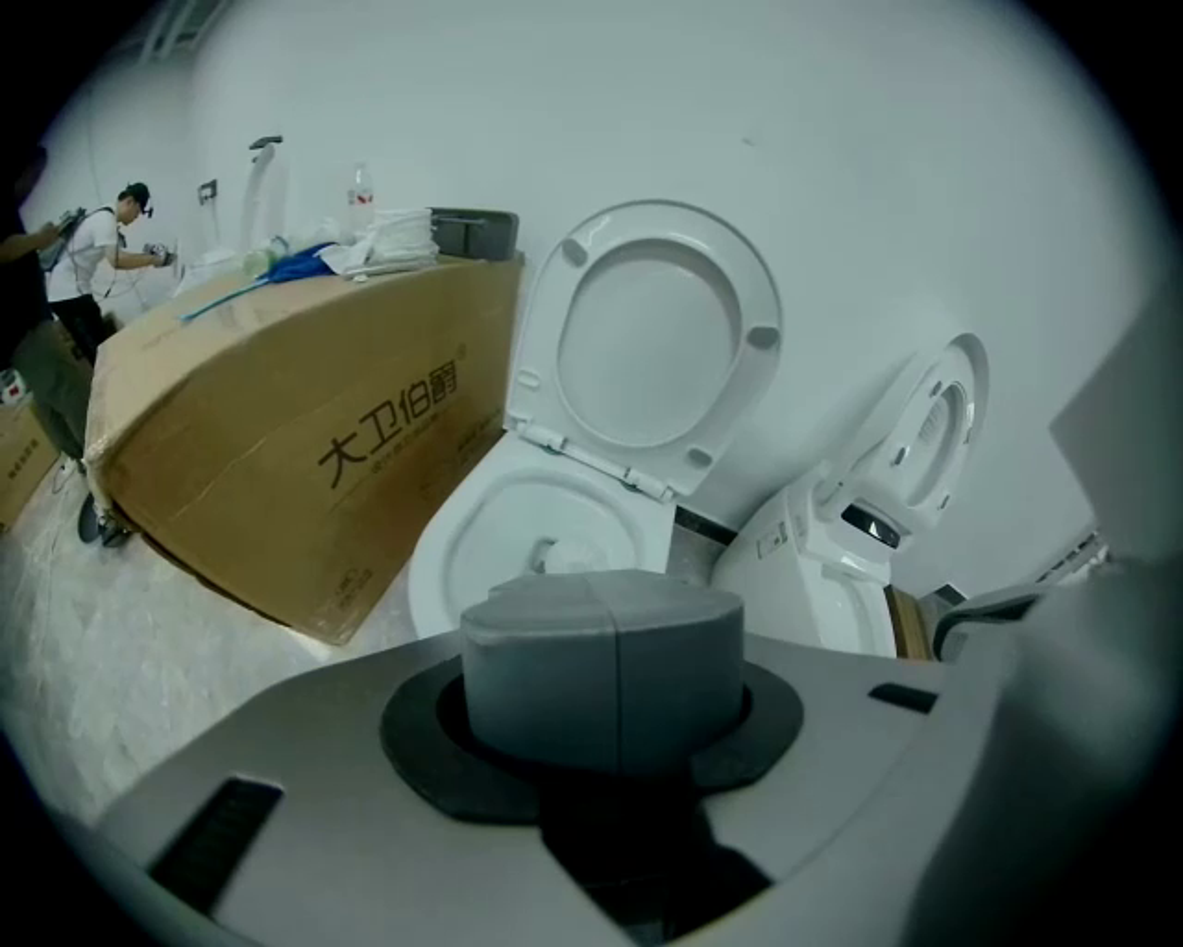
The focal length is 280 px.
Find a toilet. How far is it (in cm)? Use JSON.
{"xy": [647, 350], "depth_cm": 37.3}
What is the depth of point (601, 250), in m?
0.301
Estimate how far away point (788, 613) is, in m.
0.503
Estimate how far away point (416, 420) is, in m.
0.499
